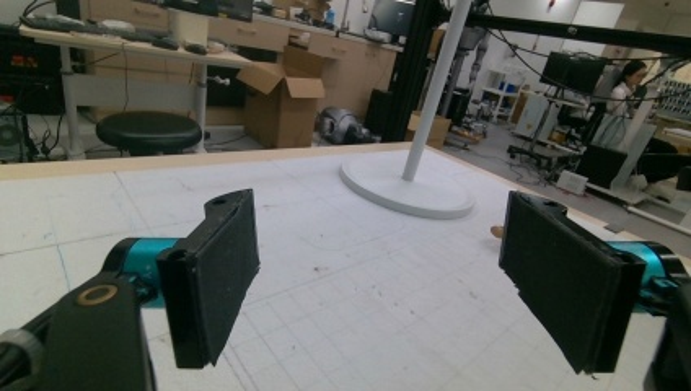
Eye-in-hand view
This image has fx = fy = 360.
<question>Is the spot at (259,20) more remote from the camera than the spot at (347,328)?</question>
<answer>yes</answer>
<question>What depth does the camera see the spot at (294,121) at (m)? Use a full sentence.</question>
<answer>Relative to the camera, the spot at (294,121) sits at a depth of 2.36 meters.</answer>
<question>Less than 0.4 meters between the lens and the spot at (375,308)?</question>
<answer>yes</answer>
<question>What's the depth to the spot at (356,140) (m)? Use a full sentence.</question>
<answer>Looking through the camera, the spot at (356,140) is about 2.62 meters away.</answer>
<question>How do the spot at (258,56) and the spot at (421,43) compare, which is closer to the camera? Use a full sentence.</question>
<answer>Looking at the spot at (258,56) and the spot at (421,43), what sits nearer the lens is the spot at (421,43).</answer>
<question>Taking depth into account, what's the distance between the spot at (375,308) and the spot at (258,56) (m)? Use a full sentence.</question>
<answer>From the spot at (375,308) to the spot at (258,56) it is 2.74 meters.</answer>
